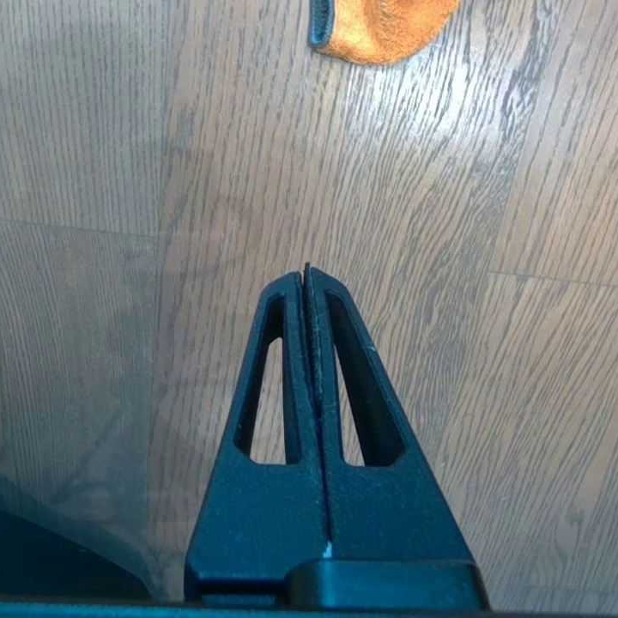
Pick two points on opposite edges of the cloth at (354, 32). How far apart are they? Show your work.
Actual size: about 8.4 cm
Edges: (309, 32), (439, 32)
Size in pixels = 439 - 309 = 130 px
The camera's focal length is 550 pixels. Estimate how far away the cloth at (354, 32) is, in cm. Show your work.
Depth = focal length * actual size / size in pixels = 550 * 8.4 / 130 = 35.5 cm
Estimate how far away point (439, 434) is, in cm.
48.7
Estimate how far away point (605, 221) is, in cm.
41.7
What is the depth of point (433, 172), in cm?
40.2
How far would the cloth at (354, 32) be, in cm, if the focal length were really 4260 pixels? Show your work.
Depth = focal length * actual size / size in pixels = 4260 * 8.4 / 130 = 275.3 cm
